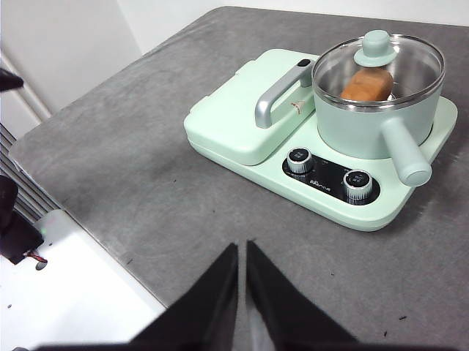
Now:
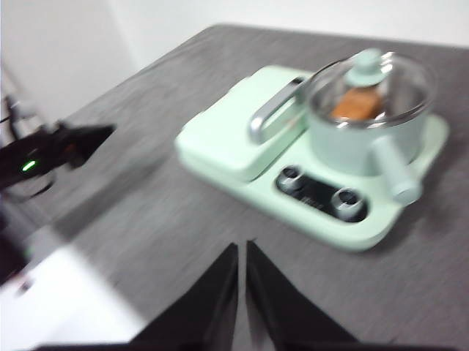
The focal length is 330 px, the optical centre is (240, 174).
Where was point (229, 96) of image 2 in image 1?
[236, 79]
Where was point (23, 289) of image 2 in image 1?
[36, 269]
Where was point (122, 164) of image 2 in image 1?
[130, 148]
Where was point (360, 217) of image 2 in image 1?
[370, 199]
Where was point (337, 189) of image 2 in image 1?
[345, 171]
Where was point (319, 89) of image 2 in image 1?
[327, 71]
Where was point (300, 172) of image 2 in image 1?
[307, 156]
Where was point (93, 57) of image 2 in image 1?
[96, 41]
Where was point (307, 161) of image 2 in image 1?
[315, 144]
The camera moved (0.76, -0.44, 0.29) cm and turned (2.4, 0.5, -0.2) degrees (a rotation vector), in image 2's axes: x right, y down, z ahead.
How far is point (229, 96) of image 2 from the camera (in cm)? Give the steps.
Same point in image 1: (236, 79)
Lens distortion: small
With the camera's turn undone = (236, 79) rotated by (-2.4, -0.5, 0.2) degrees = (233, 94)
Shift in x = 233 - 229 = 4 px, too small to triangulate
Depth by eye ~ 59.8 cm
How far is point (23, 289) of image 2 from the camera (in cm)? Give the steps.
Same point in image 1: (36, 269)
Lens distortion: small
With the camera's turn undone = (36, 269) rotated by (-2.4, -0.5, 0.2) degrees = (29, 284)
Shift in x = 29 - 23 = 6 px, too small to triangulate
Depth by eye ~ 50.6 cm
